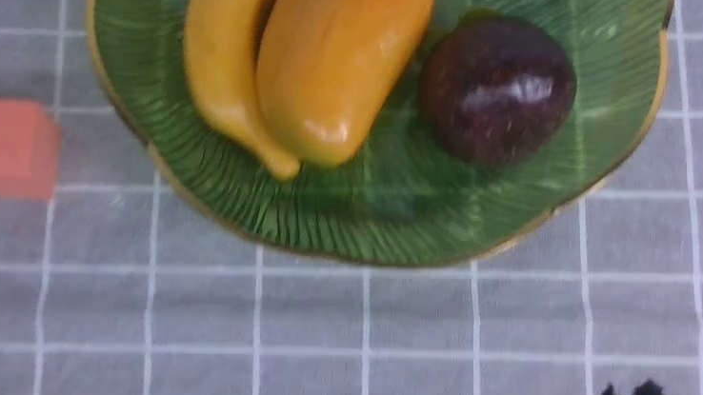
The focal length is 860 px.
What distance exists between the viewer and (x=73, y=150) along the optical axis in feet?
1.297

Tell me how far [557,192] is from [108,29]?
20.3cm

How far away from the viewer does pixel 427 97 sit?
363 millimetres

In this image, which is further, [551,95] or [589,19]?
[589,19]

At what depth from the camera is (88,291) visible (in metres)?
0.379

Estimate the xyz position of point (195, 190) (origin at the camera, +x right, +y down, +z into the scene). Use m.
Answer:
(-0.065, -0.003, 0.360)

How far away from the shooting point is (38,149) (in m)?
0.370

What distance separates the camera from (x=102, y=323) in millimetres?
375

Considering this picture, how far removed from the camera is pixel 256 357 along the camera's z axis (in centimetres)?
37.2

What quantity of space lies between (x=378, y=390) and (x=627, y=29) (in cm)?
18.8

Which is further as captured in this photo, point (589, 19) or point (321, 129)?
point (589, 19)

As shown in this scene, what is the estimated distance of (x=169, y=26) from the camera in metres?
0.403

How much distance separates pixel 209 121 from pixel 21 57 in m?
0.103

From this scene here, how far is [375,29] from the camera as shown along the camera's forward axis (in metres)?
0.356

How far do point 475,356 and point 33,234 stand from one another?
0.205m

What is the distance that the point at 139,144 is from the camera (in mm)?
396

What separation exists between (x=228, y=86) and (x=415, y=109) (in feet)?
0.286

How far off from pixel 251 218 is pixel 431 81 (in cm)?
9.4

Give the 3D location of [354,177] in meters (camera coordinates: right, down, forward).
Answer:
(0.001, -0.009, 0.391)

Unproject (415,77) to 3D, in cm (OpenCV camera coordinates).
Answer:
(2.9, -5.5, 40.5)
